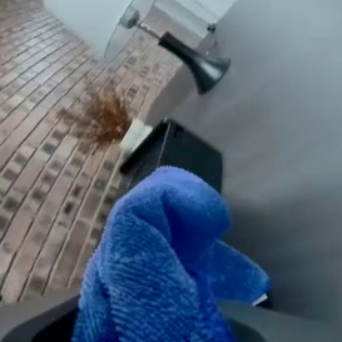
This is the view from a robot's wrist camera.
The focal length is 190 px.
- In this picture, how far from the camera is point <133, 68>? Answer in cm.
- 123.9 centimetres
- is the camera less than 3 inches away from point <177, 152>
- No
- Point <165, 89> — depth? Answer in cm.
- 82.6 centimetres
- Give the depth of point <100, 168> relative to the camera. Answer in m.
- 0.727 metres
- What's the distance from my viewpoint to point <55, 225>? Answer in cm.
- 52.2 centimetres
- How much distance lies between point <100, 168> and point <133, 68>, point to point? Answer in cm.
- 87.6 centimetres
